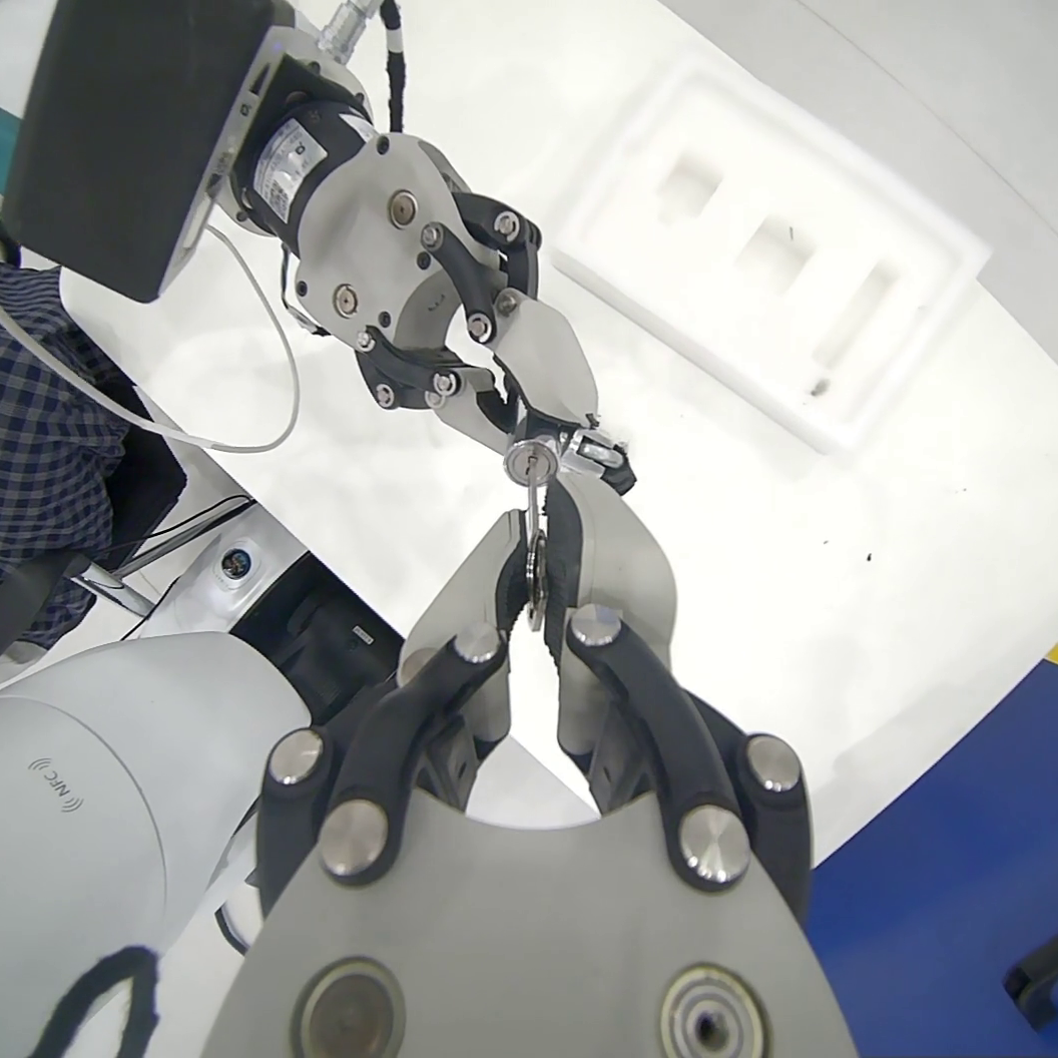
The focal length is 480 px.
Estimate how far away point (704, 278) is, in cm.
39.2
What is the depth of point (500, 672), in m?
0.086
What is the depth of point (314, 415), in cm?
45.8
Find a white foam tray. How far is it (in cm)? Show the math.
Location: (729, 221)
Edge pixels: (687, 357), (842, 136)
Size in the image = √((842 − 687)² + (357 − 136)²) = 270 px
Actual size ≈ 21.8 cm
Distance = focal length × actual size / size in the image = 480 × 21.8 / 270 = 38.8 cm
